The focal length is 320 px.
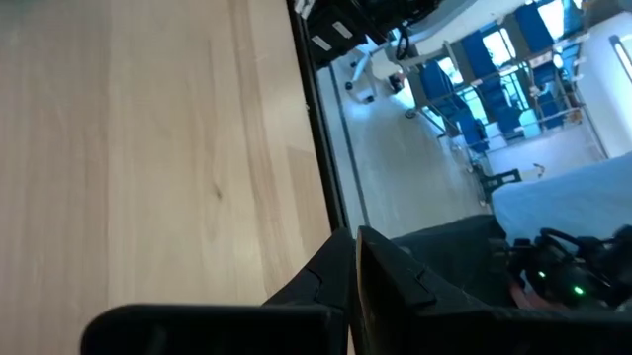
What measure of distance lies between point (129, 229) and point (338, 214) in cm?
19.1

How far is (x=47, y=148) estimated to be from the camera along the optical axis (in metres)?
0.143

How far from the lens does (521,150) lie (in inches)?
145.70

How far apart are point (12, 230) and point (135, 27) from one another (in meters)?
0.138

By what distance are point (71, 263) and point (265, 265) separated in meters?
0.114

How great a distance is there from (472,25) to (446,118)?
4.005 feet

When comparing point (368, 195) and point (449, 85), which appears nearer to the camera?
point (368, 195)

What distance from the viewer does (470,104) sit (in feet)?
11.763

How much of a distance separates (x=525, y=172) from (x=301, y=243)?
4.216 metres

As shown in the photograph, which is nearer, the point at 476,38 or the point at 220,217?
the point at 220,217

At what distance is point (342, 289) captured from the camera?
2.39 inches

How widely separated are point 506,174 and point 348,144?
2.724 meters

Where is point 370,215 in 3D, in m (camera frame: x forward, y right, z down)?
(1.968, 0.335, 0.232)

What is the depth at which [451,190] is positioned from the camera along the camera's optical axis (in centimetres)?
374.1

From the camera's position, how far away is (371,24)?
1.858ft

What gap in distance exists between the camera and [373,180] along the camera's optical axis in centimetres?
215.4

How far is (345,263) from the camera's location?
0.072 metres

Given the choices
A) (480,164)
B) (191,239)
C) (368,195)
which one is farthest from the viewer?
(480,164)

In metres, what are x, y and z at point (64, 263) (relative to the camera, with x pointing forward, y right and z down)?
(0.134, -0.106, 0.036)

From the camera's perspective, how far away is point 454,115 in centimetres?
368.6

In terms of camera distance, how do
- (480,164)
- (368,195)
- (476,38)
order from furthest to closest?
(480,164) > (476,38) > (368,195)

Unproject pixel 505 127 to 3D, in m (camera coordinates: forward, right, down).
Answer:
(3.602, 2.161, -0.574)

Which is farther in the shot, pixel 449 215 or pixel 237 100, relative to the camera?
pixel 449 215
